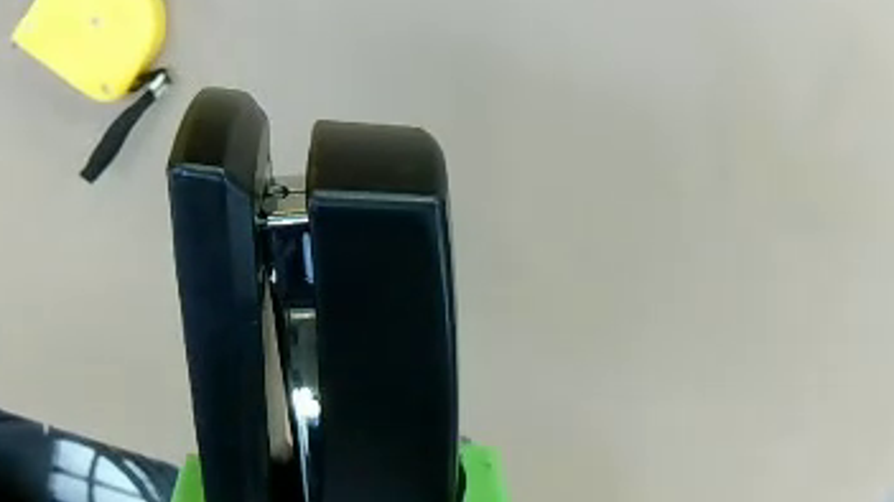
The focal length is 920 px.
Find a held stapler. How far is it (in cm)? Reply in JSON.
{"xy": [380, 406], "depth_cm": 11.3}
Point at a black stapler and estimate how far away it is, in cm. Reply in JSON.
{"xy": [317, 352], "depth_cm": 11.2}
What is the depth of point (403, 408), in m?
0.113
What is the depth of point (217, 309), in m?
0.107
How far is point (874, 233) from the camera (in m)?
0.392
